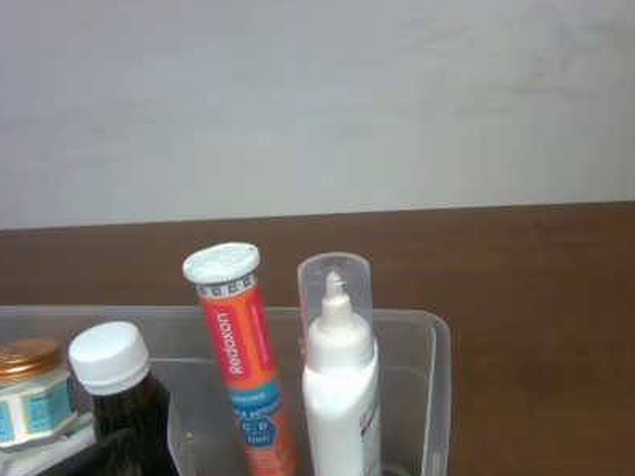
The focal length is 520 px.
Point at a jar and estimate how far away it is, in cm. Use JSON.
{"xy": [24, 382], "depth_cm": 26.6}
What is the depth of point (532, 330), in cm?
40.4
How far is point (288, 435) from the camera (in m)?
0.28
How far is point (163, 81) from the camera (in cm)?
57.4
